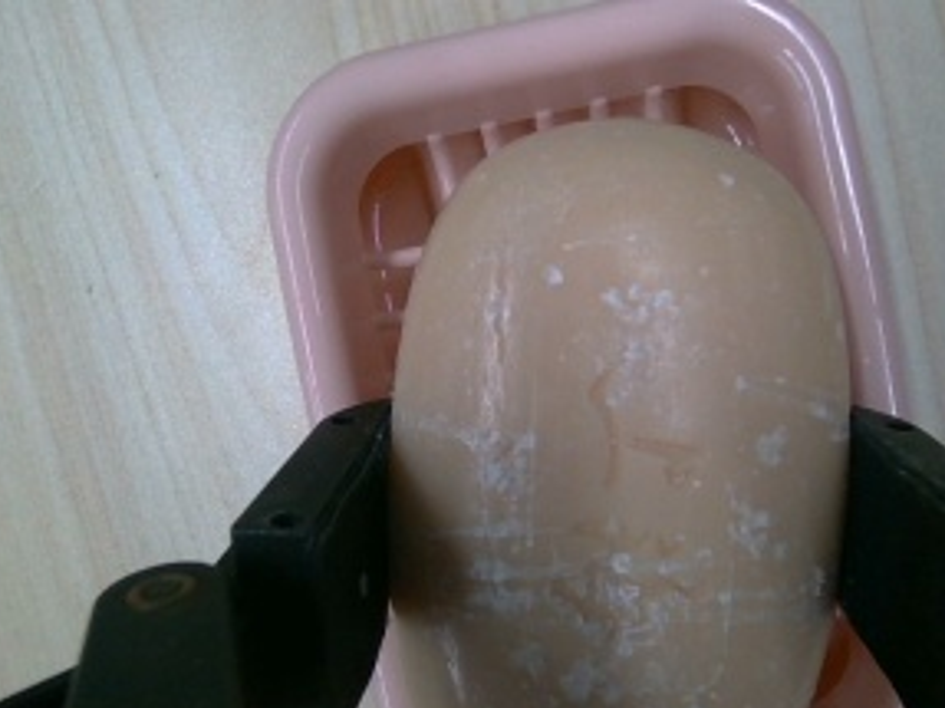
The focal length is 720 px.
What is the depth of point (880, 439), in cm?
8.0
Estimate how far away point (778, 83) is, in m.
0.102
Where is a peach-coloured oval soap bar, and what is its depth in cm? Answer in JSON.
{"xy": [623, 386], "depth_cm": 7.0}
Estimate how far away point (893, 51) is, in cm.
13.2
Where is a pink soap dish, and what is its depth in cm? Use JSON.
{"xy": [722, 67], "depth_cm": 10.3}
